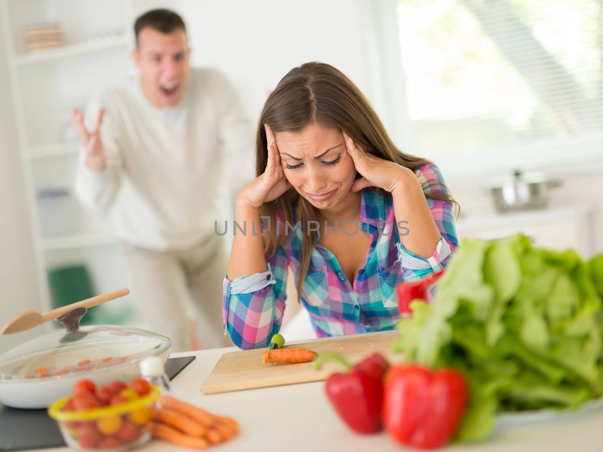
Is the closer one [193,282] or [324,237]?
[324,237]

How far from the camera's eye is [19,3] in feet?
12.2

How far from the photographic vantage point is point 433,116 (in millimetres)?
3631

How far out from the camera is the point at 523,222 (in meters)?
2.87

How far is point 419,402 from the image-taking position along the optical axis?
0.69 metres

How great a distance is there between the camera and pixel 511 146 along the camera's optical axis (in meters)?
3.50

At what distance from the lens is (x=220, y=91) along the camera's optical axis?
288 cm

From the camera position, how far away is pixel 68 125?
3643mm

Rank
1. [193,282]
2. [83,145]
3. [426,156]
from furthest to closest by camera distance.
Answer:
[426,156]
[193,282]
[83,145]

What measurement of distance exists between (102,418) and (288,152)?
2.73 ft

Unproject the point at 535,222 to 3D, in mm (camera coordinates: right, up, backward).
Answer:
(1125, 15, -2845)

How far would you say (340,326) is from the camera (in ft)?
5.50

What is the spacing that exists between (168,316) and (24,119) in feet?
5.81

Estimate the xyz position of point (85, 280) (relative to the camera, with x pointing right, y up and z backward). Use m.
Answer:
(-1.39, -0.35, -3.84)

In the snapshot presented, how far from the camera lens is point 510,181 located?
3060mm

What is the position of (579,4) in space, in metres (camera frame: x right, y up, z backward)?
(1.54, 1.23, -3.27)

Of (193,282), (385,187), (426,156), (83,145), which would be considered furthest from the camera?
(426,156)

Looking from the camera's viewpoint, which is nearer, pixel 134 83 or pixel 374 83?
pixel 134 83

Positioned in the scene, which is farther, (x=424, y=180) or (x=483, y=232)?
(x=483, y=232)

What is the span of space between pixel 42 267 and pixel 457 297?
3539mm

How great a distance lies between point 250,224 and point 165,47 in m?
1.37

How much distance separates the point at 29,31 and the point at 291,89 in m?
2.83

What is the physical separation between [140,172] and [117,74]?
3.72 ft
